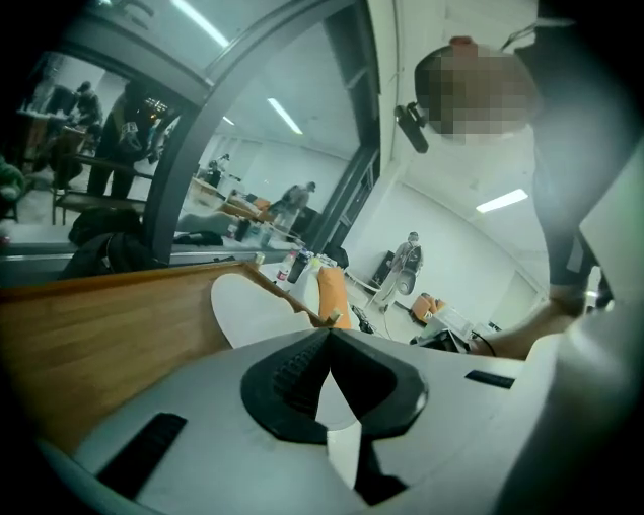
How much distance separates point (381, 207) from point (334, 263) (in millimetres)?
1714

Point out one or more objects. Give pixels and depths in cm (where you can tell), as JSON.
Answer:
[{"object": "tabletop", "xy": [99, 333]}, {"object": "slipper", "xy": [251, 308], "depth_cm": 22.5}]

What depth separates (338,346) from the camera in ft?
0.313

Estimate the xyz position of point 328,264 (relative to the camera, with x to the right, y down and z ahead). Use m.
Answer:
(0.082, 0.089, 2.059)

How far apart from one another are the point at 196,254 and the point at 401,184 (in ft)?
13.131

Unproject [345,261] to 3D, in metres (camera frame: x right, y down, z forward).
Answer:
(0.351, 0.054, 2.277)

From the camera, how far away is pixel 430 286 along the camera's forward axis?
10.105 feet

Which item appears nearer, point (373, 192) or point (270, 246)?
point (270, 246)

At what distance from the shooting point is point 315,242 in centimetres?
202.3

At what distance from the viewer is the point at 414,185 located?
3.062 m

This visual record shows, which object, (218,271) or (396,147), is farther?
(396,147)

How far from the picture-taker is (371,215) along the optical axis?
8.624 ft

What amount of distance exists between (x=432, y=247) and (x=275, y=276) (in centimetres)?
353.6

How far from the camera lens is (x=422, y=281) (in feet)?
10.290

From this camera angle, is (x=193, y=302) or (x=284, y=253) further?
(x=284, y=253)

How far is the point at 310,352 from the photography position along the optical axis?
0.085m

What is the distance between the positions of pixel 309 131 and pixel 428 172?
285.2cm

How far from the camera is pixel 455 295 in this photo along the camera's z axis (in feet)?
9.456
